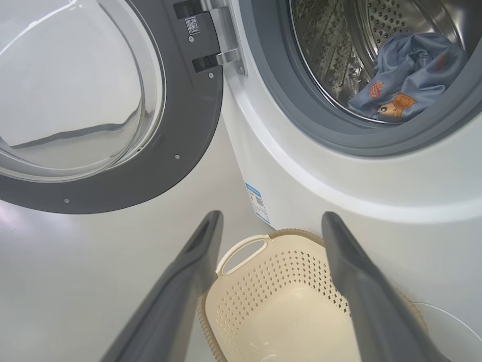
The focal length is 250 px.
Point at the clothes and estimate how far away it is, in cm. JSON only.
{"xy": [407, 76], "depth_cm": 32.6}
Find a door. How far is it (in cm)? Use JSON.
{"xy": [66, 96], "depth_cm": 35.8}
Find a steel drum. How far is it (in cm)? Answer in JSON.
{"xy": [347, 40], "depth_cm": 60.3}
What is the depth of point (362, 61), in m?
0.614
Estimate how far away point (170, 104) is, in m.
0.418
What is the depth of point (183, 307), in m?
0.068
